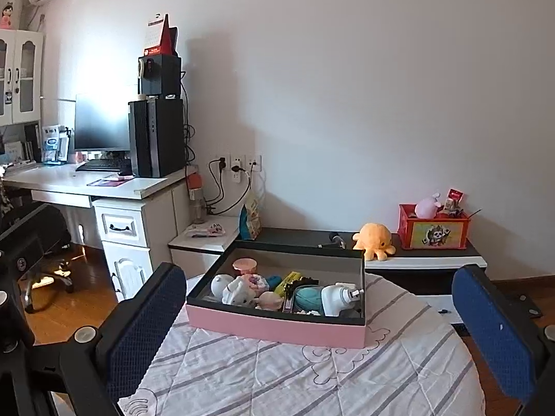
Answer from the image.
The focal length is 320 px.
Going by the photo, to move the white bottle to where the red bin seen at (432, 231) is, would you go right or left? Right
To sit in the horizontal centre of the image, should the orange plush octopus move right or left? Left
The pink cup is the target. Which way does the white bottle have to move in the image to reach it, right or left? Left
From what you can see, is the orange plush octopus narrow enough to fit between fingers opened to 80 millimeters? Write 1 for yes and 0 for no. 0
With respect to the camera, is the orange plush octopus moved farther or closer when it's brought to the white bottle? Closer
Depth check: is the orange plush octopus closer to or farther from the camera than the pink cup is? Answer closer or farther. Farther
